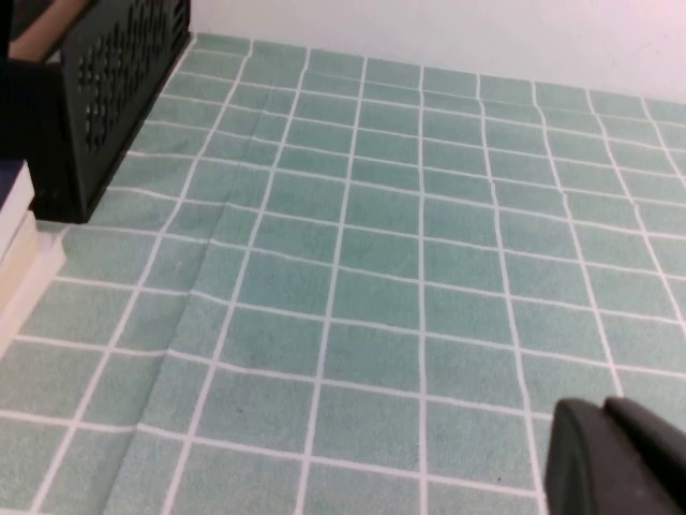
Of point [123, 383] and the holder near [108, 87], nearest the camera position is point [123, 383].
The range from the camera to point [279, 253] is 0.35 m.
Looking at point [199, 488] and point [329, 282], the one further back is point [329, 282].
